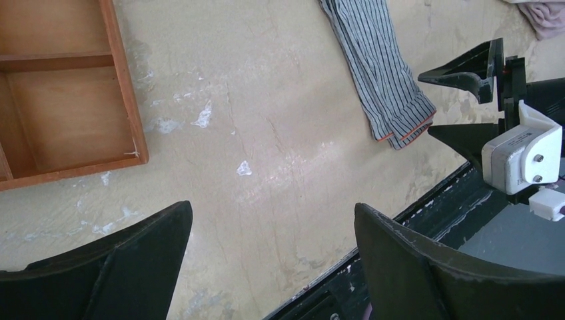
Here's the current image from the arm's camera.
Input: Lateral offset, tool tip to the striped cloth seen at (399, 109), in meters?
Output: My estimate is 0.161 meters to the right.
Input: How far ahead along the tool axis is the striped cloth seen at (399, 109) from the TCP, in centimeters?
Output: I'd say 23.2 centimeters.
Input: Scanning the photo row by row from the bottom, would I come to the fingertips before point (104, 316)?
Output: No.
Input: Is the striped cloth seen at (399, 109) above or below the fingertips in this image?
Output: The striped cloth seen at (399, 109) appears above the fingertips in the image.
